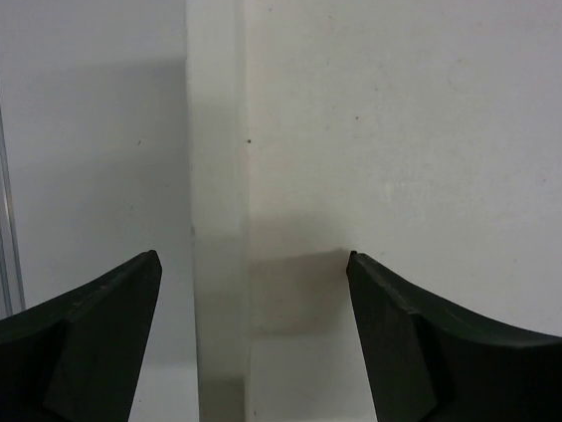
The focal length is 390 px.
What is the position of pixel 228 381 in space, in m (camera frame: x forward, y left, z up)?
(0.121, 0.017, -0.053)

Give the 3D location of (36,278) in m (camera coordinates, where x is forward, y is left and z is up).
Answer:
(0.397, 0.256, -0.070)

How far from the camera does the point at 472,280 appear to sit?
0.155 metres

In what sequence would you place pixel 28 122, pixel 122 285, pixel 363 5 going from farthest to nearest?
pixel 28 122 > pixel 363 5 > pixel 122 285

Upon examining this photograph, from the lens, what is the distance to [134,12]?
1.233ft

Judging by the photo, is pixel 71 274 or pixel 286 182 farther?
pixel 71 274

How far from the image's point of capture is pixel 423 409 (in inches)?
3.08

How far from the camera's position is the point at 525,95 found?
150mm

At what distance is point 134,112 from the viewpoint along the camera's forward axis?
1.260 ft

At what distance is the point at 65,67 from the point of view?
380 mm

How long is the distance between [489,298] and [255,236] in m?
0.097

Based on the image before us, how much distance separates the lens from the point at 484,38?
0.482 ft

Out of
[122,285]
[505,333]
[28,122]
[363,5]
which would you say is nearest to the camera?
[505,333]

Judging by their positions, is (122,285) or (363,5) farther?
(363,5)

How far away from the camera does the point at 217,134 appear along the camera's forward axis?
0.114 metres

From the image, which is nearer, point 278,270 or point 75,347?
point 75,347

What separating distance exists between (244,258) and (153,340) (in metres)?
0.333

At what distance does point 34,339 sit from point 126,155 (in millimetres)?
347

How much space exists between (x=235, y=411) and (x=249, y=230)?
61 millimetres

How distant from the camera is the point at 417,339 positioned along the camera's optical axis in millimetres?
80

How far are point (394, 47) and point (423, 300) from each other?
96 millimetres

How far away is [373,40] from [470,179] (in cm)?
6.5

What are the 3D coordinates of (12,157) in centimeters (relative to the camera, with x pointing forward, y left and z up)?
(38.8, 27.5, 5.4)
